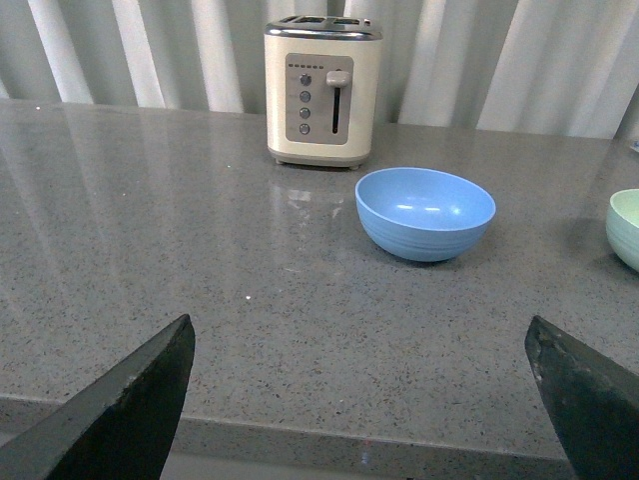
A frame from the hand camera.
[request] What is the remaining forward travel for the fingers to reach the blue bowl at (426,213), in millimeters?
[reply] 329 millimeters.
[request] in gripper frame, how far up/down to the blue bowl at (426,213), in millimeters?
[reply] Down: 123 millimeters.
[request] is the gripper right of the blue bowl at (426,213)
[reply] No.
